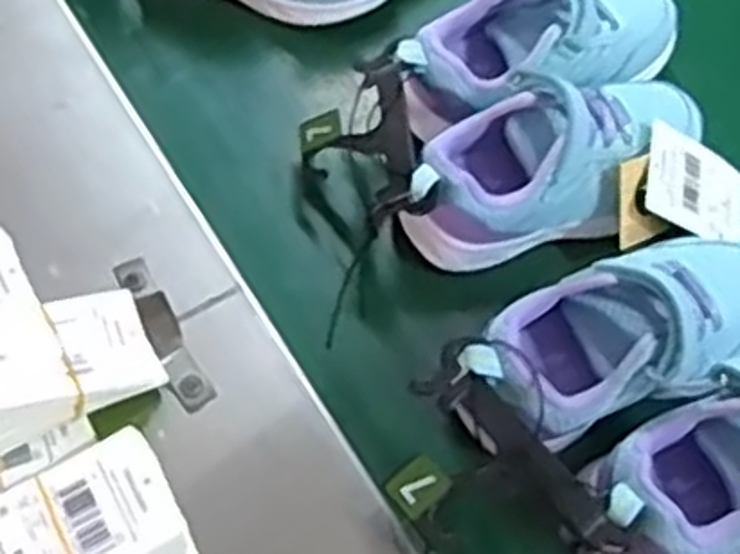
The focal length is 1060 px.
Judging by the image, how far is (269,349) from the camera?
1.579 ft

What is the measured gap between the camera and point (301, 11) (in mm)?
591

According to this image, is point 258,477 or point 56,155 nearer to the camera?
point 258,477

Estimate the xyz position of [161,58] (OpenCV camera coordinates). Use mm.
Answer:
(-118, -123, 585)

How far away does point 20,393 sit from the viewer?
0.420 m

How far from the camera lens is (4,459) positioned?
0.426m

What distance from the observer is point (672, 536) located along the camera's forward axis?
0.429 meters

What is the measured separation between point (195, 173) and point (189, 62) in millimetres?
82

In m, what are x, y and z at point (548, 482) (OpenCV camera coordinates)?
(0.070, 0.081, 0.427)

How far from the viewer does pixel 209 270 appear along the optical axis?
49.5 cm

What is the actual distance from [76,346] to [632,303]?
9.79 inches

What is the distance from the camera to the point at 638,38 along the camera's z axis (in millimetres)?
573

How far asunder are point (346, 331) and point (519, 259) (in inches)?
3.85

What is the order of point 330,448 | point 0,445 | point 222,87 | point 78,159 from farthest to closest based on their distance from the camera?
point 222,87
point 78,159
point 330,448
point 0,445

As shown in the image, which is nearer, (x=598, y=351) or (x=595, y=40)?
(x=598, y=351)

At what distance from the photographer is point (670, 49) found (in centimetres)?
59.1

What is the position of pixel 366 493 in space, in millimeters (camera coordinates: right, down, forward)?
(-2, 92, 458)

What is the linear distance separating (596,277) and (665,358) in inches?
1.78

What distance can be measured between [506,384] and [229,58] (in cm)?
26.2

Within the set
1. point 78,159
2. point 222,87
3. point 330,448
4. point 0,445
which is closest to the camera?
point 0,445

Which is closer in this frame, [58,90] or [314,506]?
[314,506]

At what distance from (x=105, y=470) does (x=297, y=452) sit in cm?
8.6

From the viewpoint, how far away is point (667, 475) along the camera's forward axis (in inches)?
18.99
